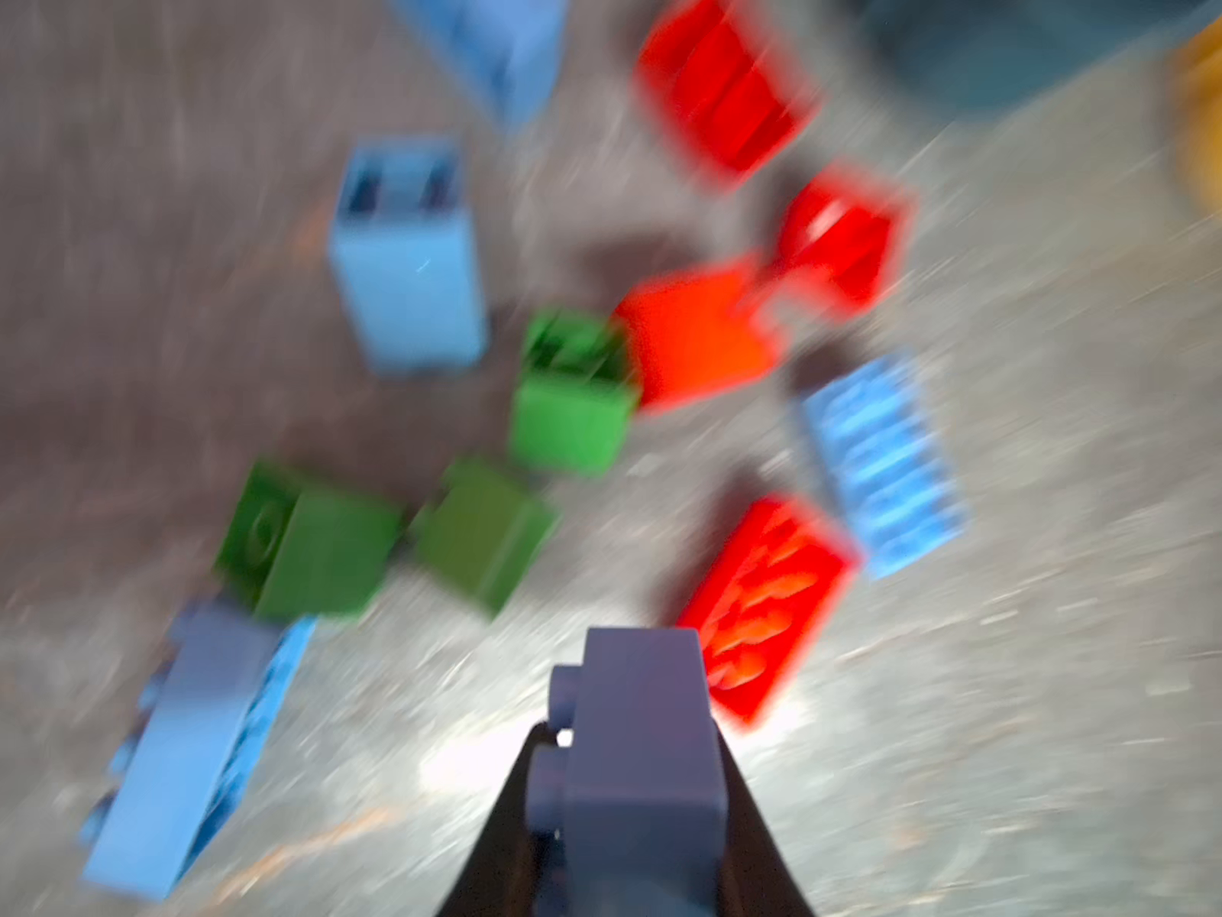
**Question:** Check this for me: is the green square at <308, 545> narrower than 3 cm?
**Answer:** Nope.

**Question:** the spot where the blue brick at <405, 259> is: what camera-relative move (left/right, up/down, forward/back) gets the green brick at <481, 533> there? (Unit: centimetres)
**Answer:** 1.6 to the left, 6.5 up, 1.2 back

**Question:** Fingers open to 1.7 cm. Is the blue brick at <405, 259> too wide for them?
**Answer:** Yep.

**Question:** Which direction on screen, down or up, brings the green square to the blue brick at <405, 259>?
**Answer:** up

